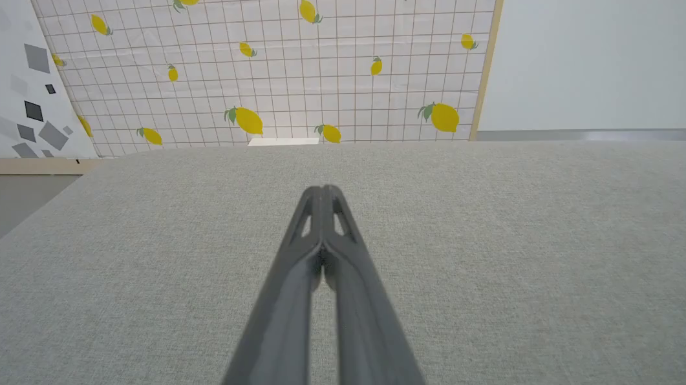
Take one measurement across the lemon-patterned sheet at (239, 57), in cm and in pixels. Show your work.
True size ≈ 126.2 cm
Endpoints: (59, 66), (488, 45)
Size in pixels = √((488 - 59)² + (66 - 45)²) = 430 px
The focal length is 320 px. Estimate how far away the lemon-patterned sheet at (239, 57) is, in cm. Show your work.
Distance = focal length · true size / size in pixels = 320 · 126.2 / 430 = 93.9 cm
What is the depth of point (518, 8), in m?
0.93
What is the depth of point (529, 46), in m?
0.97
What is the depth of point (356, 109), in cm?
94.7
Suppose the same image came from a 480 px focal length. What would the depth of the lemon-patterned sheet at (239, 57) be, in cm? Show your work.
Distance = focal length · true size / size in pixels = 480 · 126.2 / 430 = 140.9 cm
